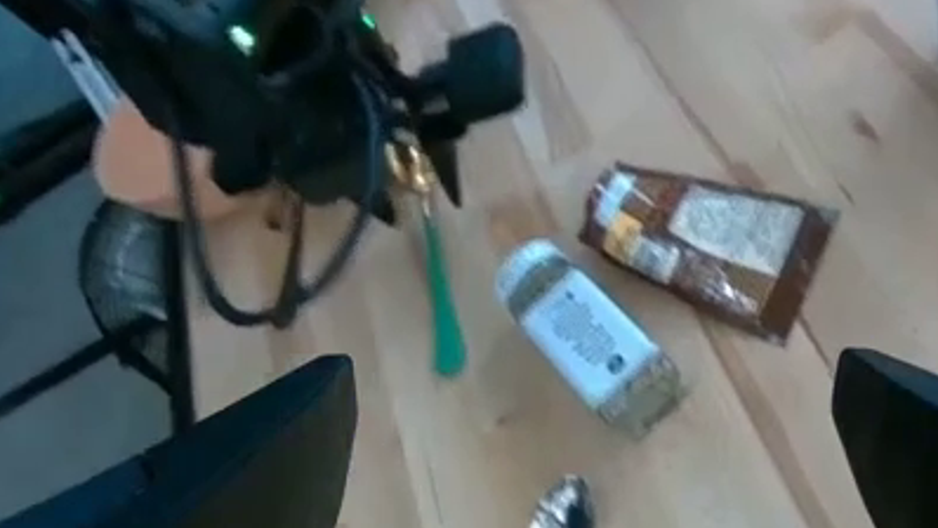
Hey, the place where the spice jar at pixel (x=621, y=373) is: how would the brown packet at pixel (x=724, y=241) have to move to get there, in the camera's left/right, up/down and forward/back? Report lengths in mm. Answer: 60mm to the left; 62mm down; 48mm back
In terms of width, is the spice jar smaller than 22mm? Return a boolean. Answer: false
